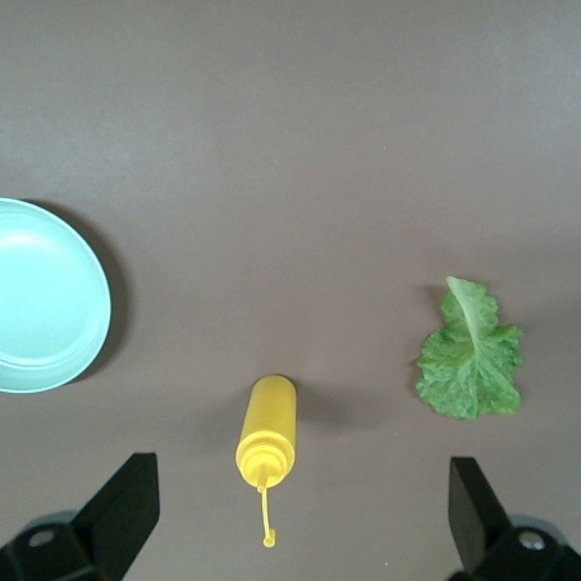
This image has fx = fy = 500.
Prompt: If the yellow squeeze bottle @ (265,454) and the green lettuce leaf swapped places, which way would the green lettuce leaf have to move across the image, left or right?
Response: Left.

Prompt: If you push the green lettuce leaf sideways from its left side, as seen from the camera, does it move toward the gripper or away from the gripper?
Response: Away from the gripper.

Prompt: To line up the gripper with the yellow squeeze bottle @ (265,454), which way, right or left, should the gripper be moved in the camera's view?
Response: Left.

